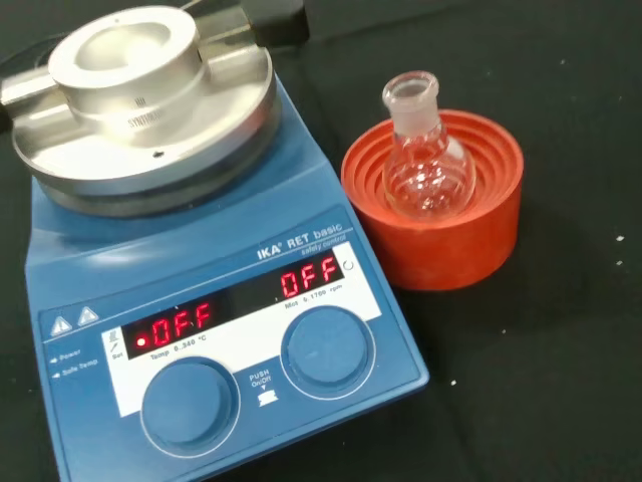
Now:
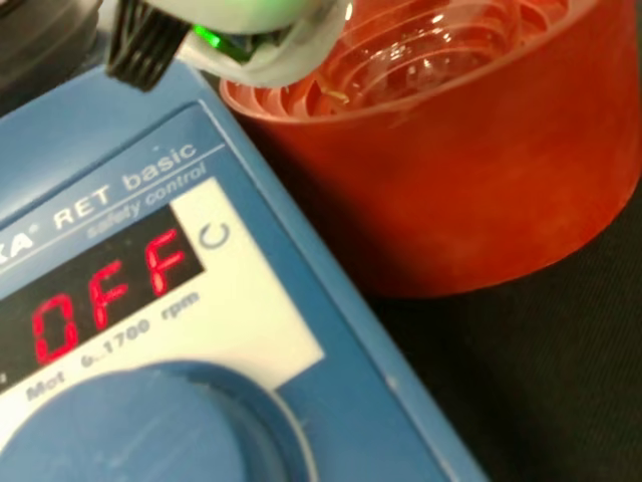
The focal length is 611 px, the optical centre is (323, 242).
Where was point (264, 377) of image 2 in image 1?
[362, 317]
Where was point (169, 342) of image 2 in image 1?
[332, 299]
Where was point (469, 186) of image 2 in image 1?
[436, 256]
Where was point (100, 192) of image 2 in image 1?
[305, 235]
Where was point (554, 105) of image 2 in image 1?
[473, 236]
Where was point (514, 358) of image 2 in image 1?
[436, 322]
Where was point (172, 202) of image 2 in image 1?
[333, 248]
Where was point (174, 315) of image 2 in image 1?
[334, 291]
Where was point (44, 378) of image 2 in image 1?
[290, 302]
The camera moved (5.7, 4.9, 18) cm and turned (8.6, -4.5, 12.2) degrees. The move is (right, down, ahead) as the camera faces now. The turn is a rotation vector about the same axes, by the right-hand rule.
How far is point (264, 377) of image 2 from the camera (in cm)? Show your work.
Same point in image 1: (362, 317)
Lens distortion: small
Without the rotation = (362, 317) rotated by (-8.6, 4.5, -12.2) degrees = (438, 397)
Shift in x = 438 − 264 = 174 px
Pixels from centre = 438 − 323 = 115 px
Depth = (focal length × move right − pixels from centre × move ahead) ÷ shift = (611 × 5.7 − 115 × 18) ÷ 174 = (3482.7 − 2070) ÷ 174 = 1412.7 ÷ 174 = 8.1 cm
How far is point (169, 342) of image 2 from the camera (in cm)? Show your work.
Same point in image 1: (332, 299)
Lens distortion: small
Without the rotation = (332, 299) rotated by (-8.6, 4.5, -12.2) degrees = (403, 385)
Shift in x = 403 − 169 = 234 px
Pixels from centre = 403 − 323 = 80 px
Depth = (focal length × move right − pixels from centre × move ahead) ÷ shift = (611 × 5.7 − 80 × 18) ÷ 234 = (3482.7 − 1440) ÷ 234 = 2042.7 ÷ 234 = 8.7 cm
